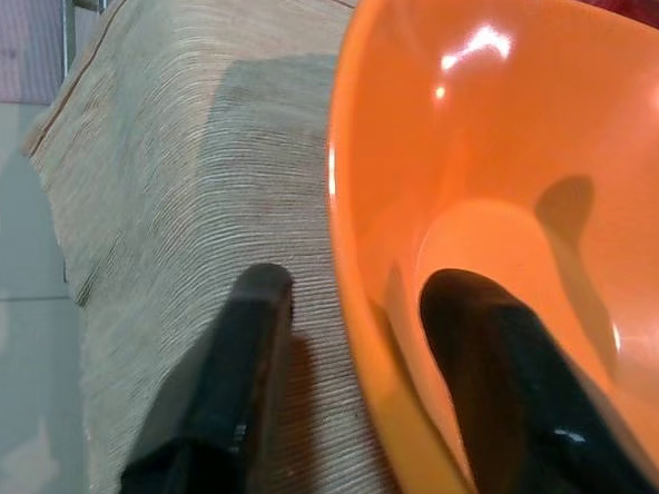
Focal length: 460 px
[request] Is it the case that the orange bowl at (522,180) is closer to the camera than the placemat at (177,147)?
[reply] nope
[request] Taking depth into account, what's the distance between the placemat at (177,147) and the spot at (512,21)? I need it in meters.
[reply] 0.124 m
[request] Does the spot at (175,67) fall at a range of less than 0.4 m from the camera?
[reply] yep
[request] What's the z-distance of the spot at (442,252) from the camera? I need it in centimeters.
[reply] 16.4 cm
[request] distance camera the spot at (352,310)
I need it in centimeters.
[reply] 7.9 cm
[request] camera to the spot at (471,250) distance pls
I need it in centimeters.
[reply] 17.0 cm
